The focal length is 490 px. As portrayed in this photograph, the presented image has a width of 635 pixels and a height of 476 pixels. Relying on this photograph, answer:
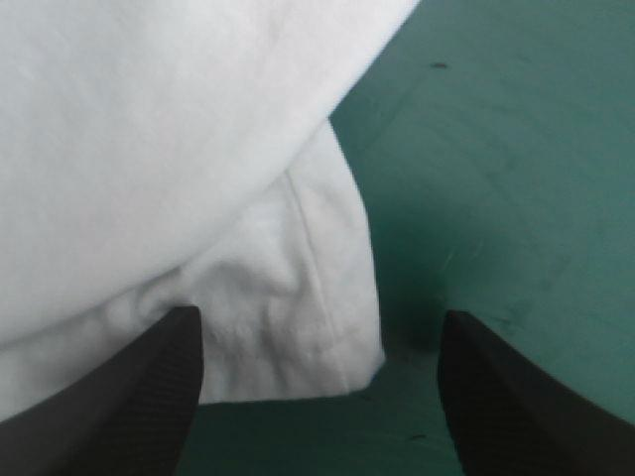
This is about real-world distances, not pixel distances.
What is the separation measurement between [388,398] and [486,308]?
36 millimetres

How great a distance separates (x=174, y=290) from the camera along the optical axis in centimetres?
11.8

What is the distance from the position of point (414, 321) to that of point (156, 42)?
9.2 cm

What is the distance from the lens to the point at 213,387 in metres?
0.13

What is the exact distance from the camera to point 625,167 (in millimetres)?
123

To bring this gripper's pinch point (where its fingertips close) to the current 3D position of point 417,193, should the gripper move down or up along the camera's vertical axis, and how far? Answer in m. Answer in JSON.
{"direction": "up", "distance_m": 0.037}

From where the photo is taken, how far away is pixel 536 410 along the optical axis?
0.08 meters

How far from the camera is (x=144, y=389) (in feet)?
0.28

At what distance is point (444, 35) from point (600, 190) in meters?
0.06

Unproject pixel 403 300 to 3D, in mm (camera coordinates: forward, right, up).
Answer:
(128, 23, -23)

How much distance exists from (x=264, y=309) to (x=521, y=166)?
0.237 ft

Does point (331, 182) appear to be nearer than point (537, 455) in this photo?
No

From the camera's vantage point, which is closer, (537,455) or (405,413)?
(537,455)

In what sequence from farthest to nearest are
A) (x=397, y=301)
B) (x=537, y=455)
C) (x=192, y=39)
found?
(x=397, y=301) > (x=192, y=39) > (x=537, y=455)

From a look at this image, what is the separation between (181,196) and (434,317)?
71mm

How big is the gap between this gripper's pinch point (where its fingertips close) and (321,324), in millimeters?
6

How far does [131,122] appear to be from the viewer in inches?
4.35

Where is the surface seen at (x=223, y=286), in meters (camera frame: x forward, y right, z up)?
(0.118, -0.022, -0.017)

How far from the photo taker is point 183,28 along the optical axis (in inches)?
4.16

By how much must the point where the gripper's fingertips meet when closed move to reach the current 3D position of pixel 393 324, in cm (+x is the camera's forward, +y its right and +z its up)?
(0.8, 1.9, 0.3)

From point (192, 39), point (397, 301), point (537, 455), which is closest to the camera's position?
point (537, 455)

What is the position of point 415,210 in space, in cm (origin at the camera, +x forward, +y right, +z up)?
(12.3, 2.5, 0.1)

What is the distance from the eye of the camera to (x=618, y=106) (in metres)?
0.12

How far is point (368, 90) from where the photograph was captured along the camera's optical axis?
4.59 inches

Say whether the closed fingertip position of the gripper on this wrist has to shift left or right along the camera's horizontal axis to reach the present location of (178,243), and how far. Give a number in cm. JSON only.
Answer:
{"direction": "left", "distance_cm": 3.4}

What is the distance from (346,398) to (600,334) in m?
0.07
